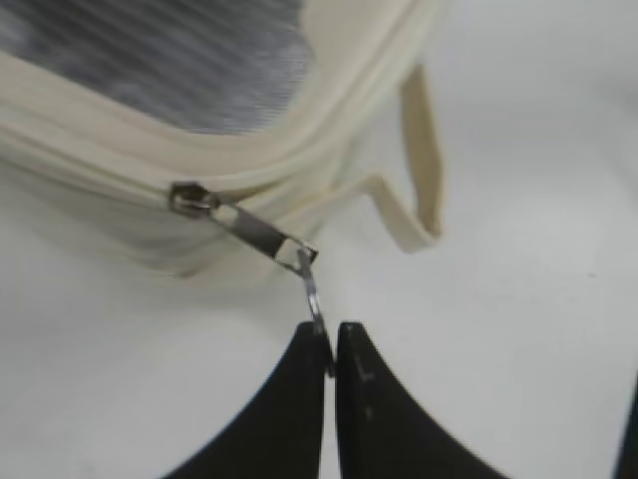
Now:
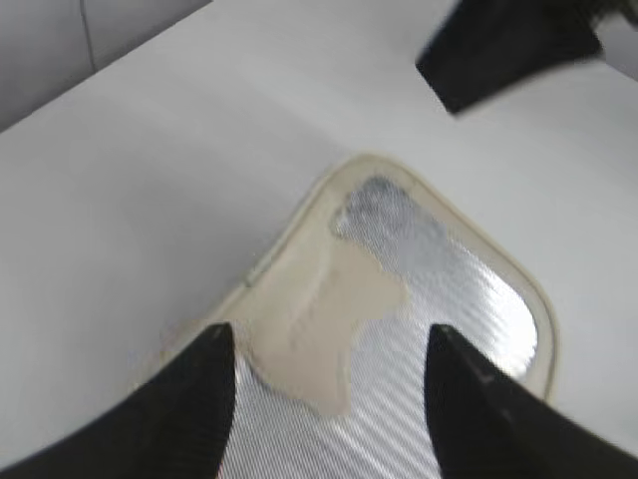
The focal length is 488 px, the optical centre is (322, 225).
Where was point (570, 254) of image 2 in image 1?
out of view
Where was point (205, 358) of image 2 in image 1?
on the gripper
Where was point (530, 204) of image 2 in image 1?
out of view
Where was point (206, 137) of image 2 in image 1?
out of view
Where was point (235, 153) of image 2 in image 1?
out of view
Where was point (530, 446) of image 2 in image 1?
on the gripper
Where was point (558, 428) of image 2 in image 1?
on the gripper
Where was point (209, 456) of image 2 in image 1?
on the gripper
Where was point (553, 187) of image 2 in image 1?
out of view
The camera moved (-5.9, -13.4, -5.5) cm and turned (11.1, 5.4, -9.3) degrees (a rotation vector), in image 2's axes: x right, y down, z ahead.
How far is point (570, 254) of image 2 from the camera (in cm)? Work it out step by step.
Same point in image 1: out of view, so can't triangulate
Depth ~ 37.6 cm
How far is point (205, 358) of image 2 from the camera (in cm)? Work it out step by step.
Same point in image 1: it moves with the camera, so can't triangulate
Depth ~ 9.6 cm
